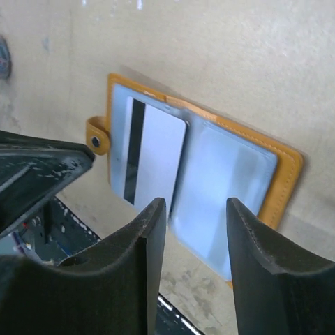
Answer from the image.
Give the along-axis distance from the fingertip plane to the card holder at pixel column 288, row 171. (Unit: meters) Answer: 0.018 meters
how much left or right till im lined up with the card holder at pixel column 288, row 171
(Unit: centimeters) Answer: right: 4.9 centimeters
